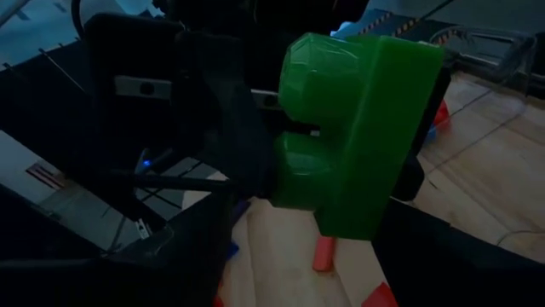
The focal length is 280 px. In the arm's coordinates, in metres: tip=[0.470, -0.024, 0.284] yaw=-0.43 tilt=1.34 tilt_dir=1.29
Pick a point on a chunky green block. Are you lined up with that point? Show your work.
Chunky green block: at (358, 80)
Going straight down, the gripper lands at: (301, 201)
Gap right in the picture ≈ 0.038 m
Gap up in the picture ≈ -0.004 m
Picture right, in the arm's axes = (cos(yaw), sin(yaw)) = (cos(-0.43), sin(-0.43)) = (0.909, -0.417)
Picture up, in the arm's axes = (-sin(yaw), cos(yaw)) = (0.417, 0.909)
Move = gap right · picture right + gap up · picture up = 0.038 · (0.909, -0.417) + (-0.004) · (0.417, 0.909) = (0.033, -0.019) m
Goal = tip + move = (0.470, -0.024) + (0.033, -0.019) = (0.503, -0.043) m
Distance to move = √(0.033² + (-0.019)²) = 0.038 m
Lined up (within 0.02 m)? 0.038 ≥ 0.02, so no
